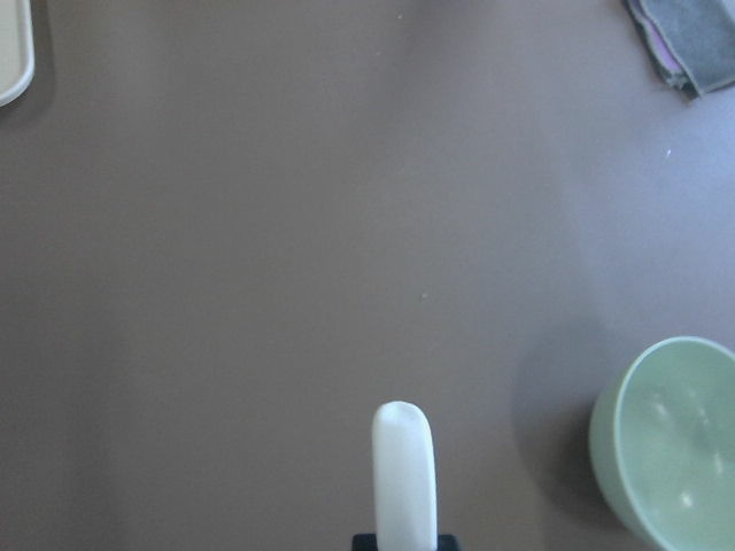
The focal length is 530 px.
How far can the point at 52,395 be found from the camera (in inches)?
11.04

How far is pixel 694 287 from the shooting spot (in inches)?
18.26

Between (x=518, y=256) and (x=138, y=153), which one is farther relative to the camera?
(x=518, y=256)

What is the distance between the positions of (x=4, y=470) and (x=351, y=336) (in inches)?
7.77

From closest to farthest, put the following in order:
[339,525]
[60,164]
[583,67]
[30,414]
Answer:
[30,414] < [339,525] < [60,164] < [583,67]

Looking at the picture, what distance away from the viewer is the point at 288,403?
0.318m

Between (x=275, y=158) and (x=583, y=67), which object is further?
(x=583, y=67)

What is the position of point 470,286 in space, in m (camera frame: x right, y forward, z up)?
(0.075, 0.390, -0.006)

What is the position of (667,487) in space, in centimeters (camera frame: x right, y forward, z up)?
(21.4, 38.1, -14.9)

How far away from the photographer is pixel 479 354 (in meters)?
0.372

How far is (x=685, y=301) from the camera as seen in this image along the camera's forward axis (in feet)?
1.490

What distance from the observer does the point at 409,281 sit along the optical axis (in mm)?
375

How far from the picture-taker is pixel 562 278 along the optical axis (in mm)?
420

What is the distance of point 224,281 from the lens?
332 millimetres

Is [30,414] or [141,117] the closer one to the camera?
[30,414]

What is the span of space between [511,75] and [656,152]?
6.34 inches

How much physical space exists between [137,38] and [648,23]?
526 mm

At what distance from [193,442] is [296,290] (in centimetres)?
10.9

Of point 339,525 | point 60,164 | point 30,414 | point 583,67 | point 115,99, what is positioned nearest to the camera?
point 30,414

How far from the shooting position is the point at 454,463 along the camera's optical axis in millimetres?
336

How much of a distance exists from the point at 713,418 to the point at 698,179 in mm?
235

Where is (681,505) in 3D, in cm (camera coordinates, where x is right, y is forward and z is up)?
(22.2, 37.6, -16.1)

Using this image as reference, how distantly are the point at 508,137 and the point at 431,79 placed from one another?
0.082m
